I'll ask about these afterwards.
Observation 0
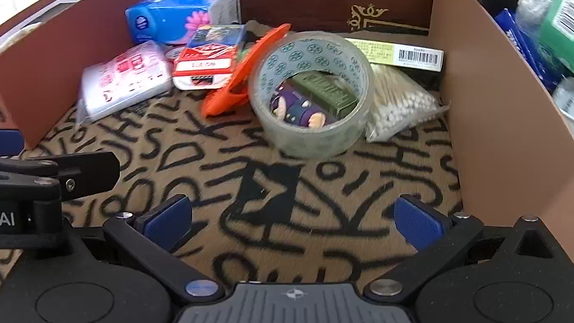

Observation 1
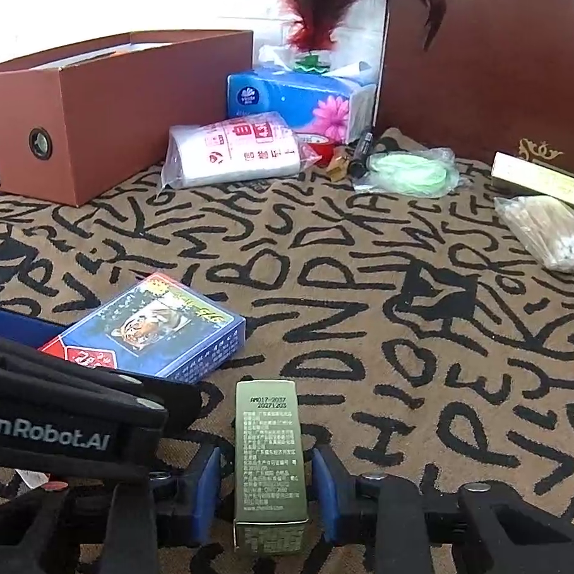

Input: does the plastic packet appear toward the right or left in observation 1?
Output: Right
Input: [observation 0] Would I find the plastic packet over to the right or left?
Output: Left
